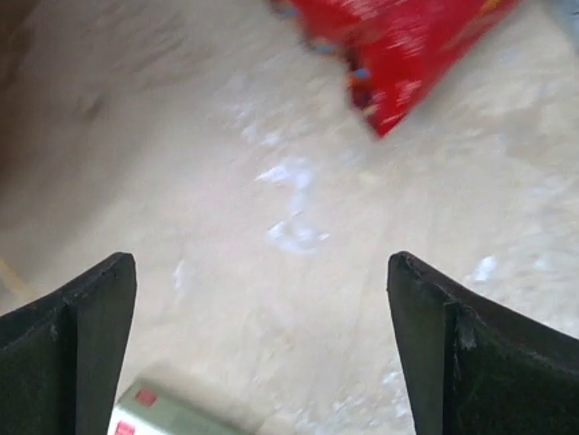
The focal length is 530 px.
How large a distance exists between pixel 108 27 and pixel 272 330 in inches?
8.64

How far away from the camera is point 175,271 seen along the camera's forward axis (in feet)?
1.121

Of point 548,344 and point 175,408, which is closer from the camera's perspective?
point 548,344

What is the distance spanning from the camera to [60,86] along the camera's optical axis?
0.337 m

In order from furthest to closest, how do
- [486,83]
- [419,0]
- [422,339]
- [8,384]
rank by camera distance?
[486,83]
[419,0]
[422,339]
[8,384]

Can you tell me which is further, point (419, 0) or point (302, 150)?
point (302, 150)

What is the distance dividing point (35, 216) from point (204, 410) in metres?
0.177

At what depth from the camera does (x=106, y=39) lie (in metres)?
0.326

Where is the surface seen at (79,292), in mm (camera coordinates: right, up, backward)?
(-45, -16, -109)

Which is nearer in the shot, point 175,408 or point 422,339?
point 422,339

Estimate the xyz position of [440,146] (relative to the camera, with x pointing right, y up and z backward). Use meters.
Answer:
(0.085, 0.040, -0.299)

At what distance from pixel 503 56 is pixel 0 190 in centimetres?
33.5

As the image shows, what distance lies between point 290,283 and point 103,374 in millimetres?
214

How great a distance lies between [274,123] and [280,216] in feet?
0.186

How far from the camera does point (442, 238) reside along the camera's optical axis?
307 mm

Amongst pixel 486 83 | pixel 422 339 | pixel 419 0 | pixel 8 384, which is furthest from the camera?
pixel 486 83

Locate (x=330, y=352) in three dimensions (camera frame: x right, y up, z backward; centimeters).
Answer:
(2.5, -8.4, -33.0)

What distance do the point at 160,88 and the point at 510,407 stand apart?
29.2cm

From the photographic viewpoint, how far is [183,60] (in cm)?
31.9

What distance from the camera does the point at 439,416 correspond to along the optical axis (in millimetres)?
110

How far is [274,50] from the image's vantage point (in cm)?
30.8

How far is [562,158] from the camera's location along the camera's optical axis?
28.8cm

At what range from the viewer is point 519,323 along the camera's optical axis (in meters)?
0.095
